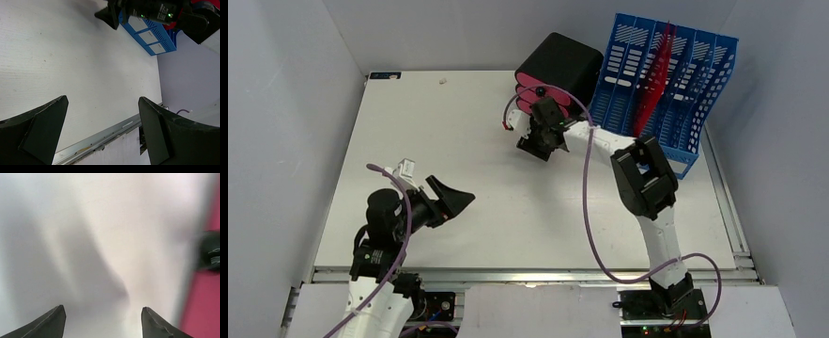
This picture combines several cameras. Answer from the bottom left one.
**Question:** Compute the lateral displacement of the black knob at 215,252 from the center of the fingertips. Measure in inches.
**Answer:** That's 3.0 in right.

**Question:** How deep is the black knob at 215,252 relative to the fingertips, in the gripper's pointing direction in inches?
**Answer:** It's 1.1 in.

